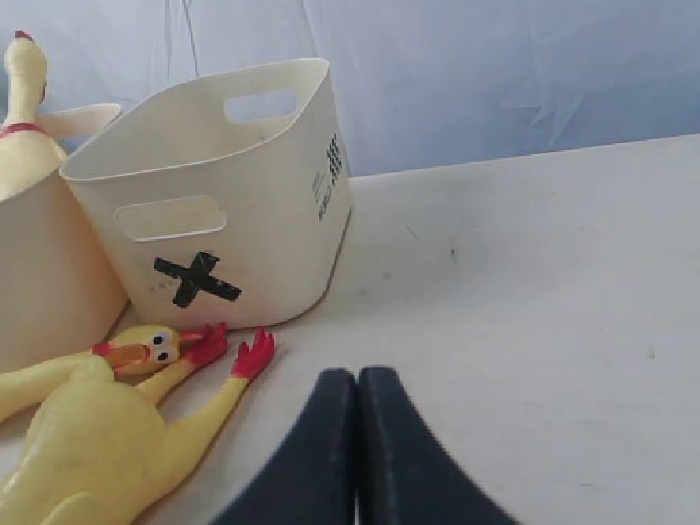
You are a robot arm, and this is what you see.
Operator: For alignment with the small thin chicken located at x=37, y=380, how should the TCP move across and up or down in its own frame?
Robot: 8.3 inches left, then 6.9 inches down
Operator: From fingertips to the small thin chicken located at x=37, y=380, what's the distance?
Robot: Approximately 15.7 inches
